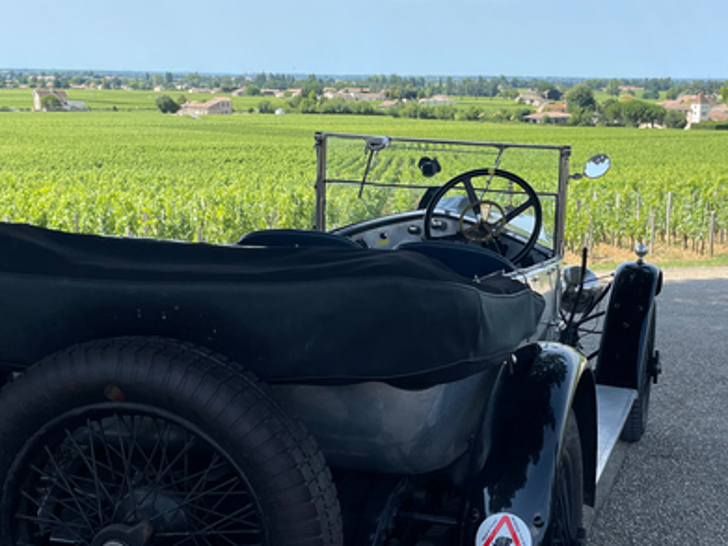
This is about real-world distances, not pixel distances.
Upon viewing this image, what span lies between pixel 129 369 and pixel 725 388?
5.29 metres

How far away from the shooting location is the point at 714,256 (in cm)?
1801

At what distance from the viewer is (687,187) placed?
21314 mm

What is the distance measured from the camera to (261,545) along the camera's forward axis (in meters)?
2.10

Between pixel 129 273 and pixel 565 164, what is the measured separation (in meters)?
3.16

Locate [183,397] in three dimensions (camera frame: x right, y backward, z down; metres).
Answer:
(-0.37, -1.98, 0.26)

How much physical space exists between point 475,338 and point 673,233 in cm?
1931

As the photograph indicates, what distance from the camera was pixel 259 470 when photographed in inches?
78.0

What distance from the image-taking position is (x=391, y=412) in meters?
2.27

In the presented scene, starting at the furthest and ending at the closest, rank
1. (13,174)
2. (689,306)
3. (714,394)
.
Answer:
(13,174) → (689,306) → (714,394)

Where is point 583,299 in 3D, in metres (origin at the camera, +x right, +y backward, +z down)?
(1.37, -5.54, 0.16)

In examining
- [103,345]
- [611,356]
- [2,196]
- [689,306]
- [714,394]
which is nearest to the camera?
[103,345]

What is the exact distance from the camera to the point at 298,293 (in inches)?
82.6

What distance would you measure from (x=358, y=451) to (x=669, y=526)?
2.27 metres

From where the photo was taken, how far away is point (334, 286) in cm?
209

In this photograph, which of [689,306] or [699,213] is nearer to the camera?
[689,306]

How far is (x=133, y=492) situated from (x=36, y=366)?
1.19ft

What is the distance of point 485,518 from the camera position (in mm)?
2405

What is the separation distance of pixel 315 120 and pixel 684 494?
227ft

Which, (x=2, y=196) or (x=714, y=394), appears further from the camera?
(x=2, y=196)

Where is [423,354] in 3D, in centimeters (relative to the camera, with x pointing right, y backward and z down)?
(14, -208, 19)

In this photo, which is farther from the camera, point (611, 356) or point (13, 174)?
point (13, 174)

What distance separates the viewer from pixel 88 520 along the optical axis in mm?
2270
